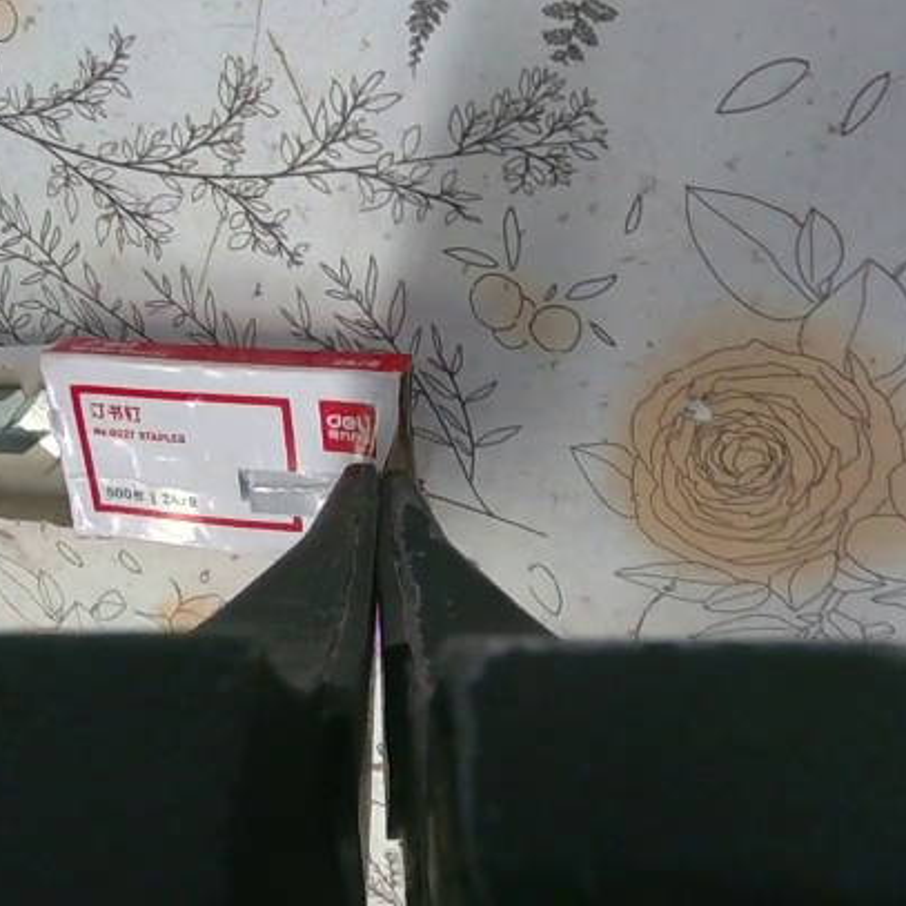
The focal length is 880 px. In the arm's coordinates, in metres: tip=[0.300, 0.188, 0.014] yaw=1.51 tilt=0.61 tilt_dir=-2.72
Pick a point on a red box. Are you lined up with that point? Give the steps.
Red box: pixel (223, 446)
Where the gripper would land if lowered straight down: (398, 465)
Gap right in the picture ≈ -0.028 m
Gap up in the picture ≈ 0.005 m
Picture right, in the arm's axes = (cos(yaw), sin(yaw)) = (cos(1.51), sin(1.51)) = (0.061, 0.998)
Picture up, in the arm's axes = (-sin(yaw), cos(yaw)) = (-0.998, 0.061)
Move = gap right * picture right + gap up * picture up = -0.028 * (0.061, 0.998) + 0.005 * (-0.998, 0.061) = (-0.007, -0.028) m
Goal = tip + move = (0.300, 0.188) + (-0.007, -0.028) = (0.293, 0.160) m
Length of the move = sqrt((-0.007)^2 + (-0.028)^2) = 0.029 m
Lined up (within 0.02 m)? 0.029 >= 0.02, so no
